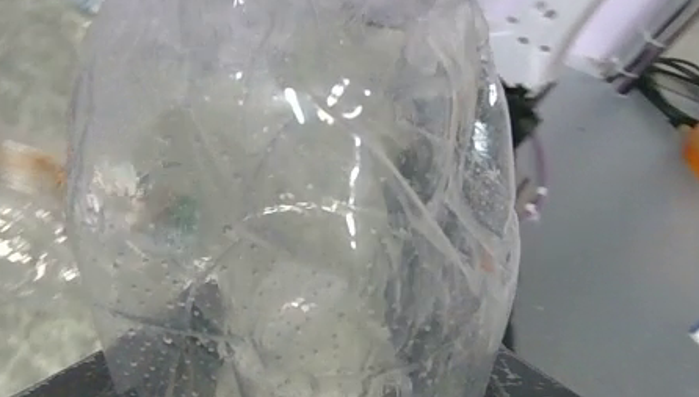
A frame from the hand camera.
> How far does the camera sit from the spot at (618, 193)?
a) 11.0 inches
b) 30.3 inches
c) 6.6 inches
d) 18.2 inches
b) 30.3 inches
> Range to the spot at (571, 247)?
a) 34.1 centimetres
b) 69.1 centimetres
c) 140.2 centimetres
b) 69.1 centimetres
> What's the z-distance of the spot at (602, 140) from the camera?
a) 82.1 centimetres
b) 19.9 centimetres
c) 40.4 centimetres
a) 82.1 centimetres
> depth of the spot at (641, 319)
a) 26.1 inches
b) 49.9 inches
a) 26.1 inches
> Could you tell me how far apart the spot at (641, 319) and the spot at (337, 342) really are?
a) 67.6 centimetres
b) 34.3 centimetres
a) 67.6 centimetres
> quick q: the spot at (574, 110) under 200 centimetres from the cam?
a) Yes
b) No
a) Yes
